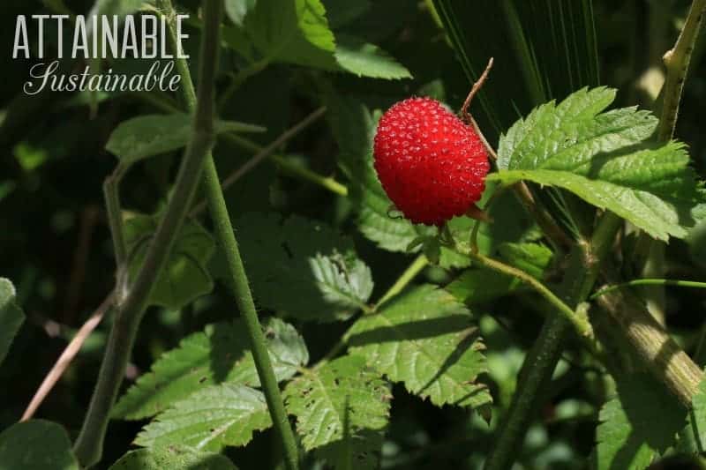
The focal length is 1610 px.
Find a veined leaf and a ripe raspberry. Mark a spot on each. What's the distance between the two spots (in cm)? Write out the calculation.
Veined leaf: at (210, 365), depth ≈ 30.3 cm
Ripe raspberry: at (429, 161), depth ≈ 25.7 cm
Difference in the image plane ≈ 5.3 cm
Depth difference = 30.3 - 25.7 = 4.6 cm
Total distance = √(difference in the image plane² + depth difference²) = √(5.3² + 4.6²) = 7.0 cm
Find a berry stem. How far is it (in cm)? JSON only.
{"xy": [474, 92], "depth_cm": 25.3}
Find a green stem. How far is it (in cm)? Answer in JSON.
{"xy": [258, 148], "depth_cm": 34.0}
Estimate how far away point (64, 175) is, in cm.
43.2
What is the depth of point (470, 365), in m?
0.28
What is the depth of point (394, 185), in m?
0.26
